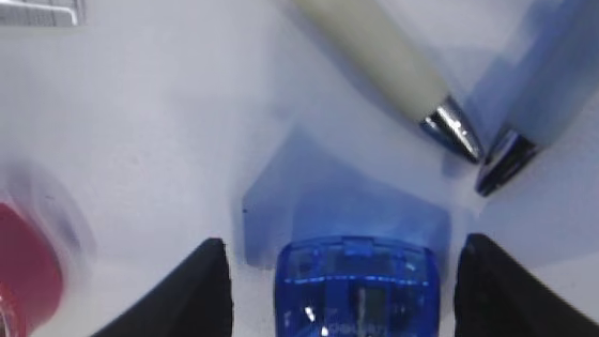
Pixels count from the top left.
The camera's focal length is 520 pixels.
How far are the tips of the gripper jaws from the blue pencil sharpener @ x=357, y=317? Approximately 0.015 meters.
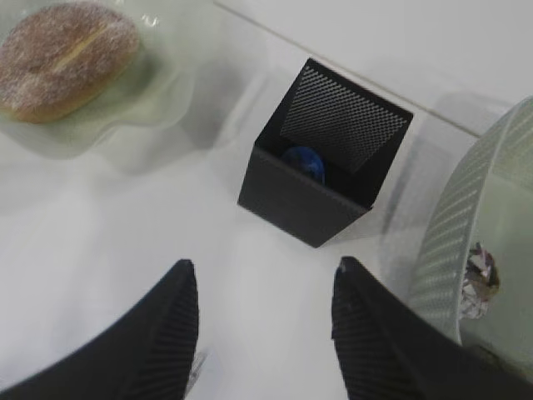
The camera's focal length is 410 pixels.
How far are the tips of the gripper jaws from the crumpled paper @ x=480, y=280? Approximately 0.240 meters.
